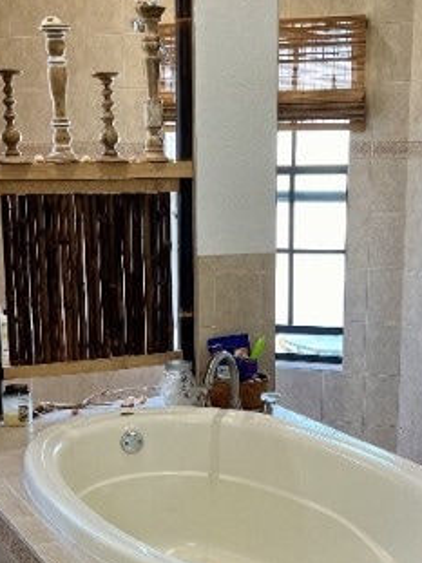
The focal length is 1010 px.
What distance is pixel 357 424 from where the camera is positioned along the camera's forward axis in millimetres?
4200

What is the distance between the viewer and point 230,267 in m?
3.43

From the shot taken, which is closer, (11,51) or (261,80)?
(261,80)

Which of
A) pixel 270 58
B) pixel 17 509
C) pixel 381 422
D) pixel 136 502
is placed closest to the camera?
pixel 17 509

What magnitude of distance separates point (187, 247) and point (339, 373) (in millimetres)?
1141

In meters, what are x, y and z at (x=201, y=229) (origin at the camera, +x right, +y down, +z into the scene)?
(-0.03, -0.17, 3.38)

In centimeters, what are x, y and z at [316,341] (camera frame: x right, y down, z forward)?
(46, 27, 446)

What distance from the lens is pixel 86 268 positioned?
3.32 m

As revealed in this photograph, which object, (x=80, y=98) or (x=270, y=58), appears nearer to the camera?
(x=270, y=58)

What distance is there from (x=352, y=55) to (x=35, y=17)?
1322mm

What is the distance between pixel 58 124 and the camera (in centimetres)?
323

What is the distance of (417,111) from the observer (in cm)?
399

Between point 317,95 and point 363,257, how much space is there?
672 millimetres

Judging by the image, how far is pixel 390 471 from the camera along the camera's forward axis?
98.3 inches

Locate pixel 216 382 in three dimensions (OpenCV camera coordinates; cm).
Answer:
(2, 33, 331)

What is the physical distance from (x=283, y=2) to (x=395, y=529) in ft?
7.78

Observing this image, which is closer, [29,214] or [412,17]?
[29,214]

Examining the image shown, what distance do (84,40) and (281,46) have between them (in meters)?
0.82

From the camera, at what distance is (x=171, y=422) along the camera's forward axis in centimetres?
299

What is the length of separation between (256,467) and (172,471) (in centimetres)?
25

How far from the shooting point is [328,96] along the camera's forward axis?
4.05 metres

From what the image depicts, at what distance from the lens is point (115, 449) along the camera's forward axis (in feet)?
9.60

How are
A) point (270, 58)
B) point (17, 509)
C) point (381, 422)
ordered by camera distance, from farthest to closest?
point (381, 422) > point (270, 58) > point (17, 509)
